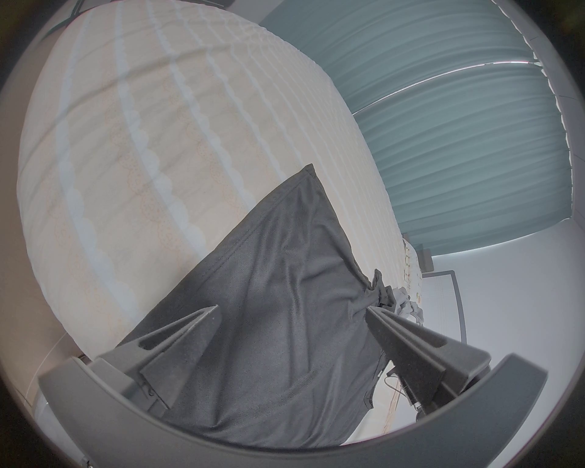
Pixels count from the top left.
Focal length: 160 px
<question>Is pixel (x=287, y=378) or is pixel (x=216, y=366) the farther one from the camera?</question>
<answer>pixel (x=287, y=378)</answer>
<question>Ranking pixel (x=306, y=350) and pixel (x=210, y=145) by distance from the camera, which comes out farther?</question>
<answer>pixel (x=306, y=350)</answer>
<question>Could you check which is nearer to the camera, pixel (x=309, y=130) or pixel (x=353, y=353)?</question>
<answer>pixel (x=353, y=353)</answer>
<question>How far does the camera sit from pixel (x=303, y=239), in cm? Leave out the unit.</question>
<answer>22</answer>
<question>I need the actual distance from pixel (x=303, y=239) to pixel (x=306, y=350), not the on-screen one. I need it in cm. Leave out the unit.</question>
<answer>16</answer>
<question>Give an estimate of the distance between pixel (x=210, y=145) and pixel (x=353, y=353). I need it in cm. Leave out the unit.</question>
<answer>44</answer>
